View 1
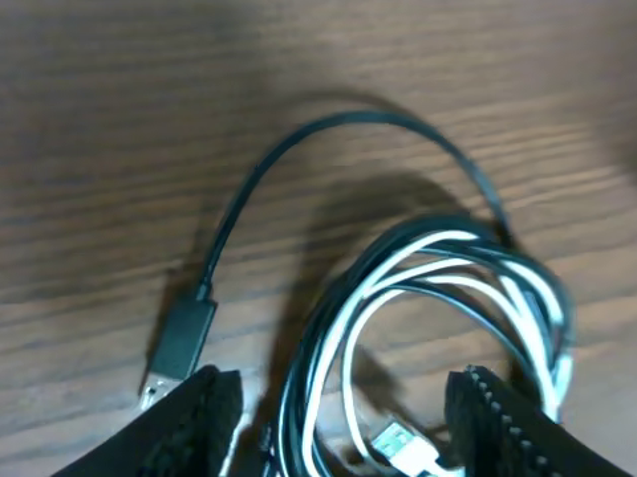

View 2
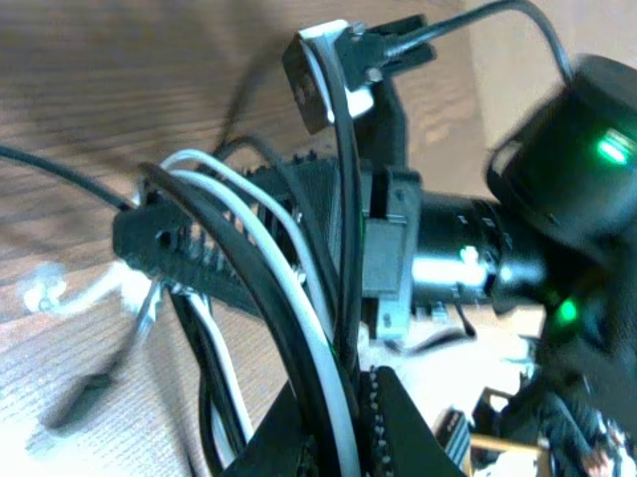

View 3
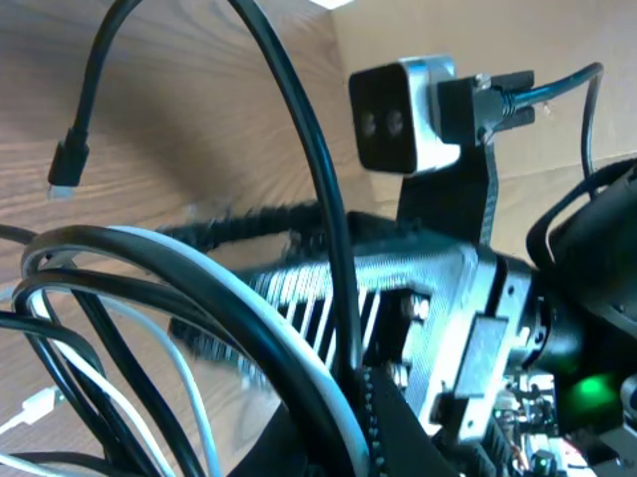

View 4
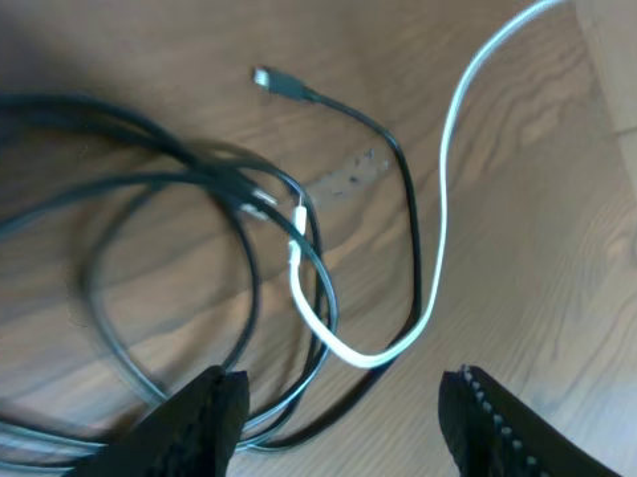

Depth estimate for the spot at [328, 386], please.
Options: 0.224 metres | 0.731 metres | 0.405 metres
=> 0.224 metres
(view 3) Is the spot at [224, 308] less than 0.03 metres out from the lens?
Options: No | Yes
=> No
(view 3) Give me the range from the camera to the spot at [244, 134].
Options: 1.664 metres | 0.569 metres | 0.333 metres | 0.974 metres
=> 0.569 metres
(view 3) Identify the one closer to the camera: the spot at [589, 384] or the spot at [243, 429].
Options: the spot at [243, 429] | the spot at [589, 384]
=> the spot at [589, 384]
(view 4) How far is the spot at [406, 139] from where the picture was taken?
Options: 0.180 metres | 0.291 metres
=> 0.291 metres
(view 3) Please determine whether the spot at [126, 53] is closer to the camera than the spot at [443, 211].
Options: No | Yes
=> No
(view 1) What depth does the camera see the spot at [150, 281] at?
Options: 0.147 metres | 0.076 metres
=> 0.147 metres
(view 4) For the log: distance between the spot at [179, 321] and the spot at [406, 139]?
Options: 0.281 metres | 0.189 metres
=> 0.189 metres
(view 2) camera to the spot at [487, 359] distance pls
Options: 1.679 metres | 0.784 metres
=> 0.784 metres
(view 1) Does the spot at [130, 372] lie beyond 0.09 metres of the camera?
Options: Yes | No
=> Yes
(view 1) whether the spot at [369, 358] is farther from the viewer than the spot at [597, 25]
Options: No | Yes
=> No
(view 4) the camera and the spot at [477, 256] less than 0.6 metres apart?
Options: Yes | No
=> Yes
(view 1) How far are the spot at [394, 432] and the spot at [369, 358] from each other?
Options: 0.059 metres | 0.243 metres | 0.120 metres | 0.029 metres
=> 0.029 metres
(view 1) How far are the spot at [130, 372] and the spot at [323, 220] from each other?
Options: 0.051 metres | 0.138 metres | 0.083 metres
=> 0.083 metres
